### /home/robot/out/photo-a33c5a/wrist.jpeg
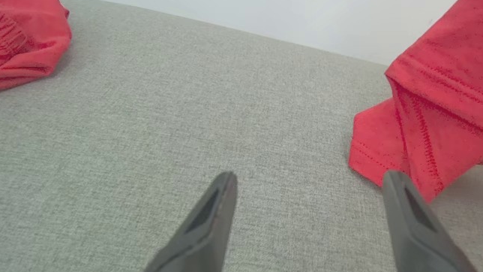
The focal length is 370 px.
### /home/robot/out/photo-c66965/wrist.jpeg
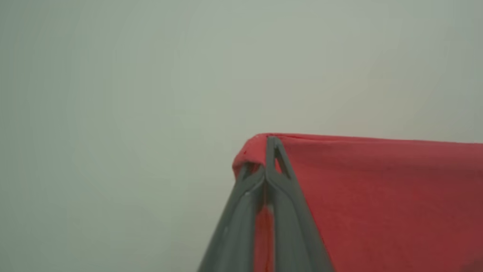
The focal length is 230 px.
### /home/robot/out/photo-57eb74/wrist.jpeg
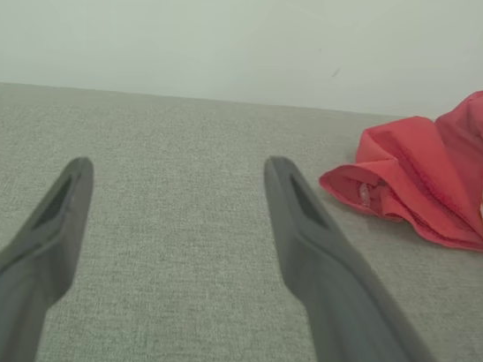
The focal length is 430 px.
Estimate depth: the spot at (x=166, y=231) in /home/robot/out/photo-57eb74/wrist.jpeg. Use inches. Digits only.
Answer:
10.9
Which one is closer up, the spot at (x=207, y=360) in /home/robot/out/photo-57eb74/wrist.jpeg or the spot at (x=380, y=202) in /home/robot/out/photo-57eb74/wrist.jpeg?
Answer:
spot at (x=207, y=360) in /home/robot/out/photo-57eb74/wrist.jpeg
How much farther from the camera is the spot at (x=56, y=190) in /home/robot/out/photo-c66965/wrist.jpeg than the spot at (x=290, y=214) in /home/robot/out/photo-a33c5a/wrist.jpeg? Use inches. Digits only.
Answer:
1.8
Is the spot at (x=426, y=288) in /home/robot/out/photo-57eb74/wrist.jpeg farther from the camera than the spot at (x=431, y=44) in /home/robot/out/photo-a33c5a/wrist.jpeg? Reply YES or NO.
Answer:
YES.
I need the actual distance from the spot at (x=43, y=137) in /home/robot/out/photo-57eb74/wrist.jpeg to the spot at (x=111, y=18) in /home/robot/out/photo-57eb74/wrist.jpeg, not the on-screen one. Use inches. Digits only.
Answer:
12.5
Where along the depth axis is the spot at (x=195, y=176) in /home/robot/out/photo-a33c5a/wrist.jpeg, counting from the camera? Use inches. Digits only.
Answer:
8.8
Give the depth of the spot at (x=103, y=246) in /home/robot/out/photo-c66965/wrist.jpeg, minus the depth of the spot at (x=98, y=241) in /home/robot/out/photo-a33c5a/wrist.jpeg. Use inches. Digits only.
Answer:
2.7
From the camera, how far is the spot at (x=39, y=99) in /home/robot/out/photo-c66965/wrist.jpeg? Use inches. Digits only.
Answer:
11.9
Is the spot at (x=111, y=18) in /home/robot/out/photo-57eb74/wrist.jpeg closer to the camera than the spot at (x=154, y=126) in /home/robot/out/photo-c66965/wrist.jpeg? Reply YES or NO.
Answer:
NO.
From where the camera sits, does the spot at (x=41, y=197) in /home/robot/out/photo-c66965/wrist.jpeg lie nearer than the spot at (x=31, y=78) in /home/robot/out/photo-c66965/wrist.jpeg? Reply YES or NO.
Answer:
YES.
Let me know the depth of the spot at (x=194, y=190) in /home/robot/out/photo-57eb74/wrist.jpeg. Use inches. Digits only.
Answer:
12.5
